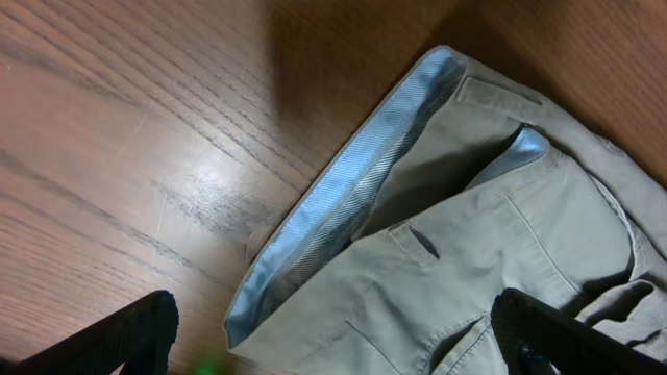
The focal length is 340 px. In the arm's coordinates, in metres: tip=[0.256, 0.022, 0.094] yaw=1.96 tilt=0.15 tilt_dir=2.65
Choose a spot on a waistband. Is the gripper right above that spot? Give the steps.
Waistband: at (345, 197)
Where the gripper would land: (314, 186)
Error right in the image ≈ 0.016 m
Error up in the image ≈ -0.005 m
Image right, in the arm's axes = (cos(yaw), sin(yaw)) = (cos(1.96), sin(1.96)) = (-0.379, 0.925)
Image up, in the arm's axes = (-sin(yaw), cos(yaw)) = (-0.925, -0.379)
Move = error right * image right + error up * image up = 0.016 * (-0.379, 0.925) + (-0.005) * (-0.925, -0.379) = (-0.001, 0.017) m
New position = tip + move = (0.256, 0.022) + (-0.001, 0.017) = (0.255, 0.039) m
Length of the move = sqrt((-0.001)^2 + 0.017^2) = 0.017 m
Lined up (within 0.02 m)? 0.017 < 0.02, so yes
